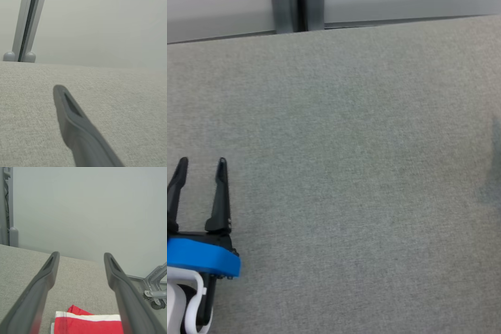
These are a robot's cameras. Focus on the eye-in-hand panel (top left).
Pixel (155, 131) is at a depth of 11 inches.
Comparing pixel (130, 85) and pixel (5, 132), the smaller distance from the camera belongs to pixel (5, 132).
The range from the camera to pixel (154, 126) is 11 inches.
The depth of pixel (43, 146) is 7 inches.
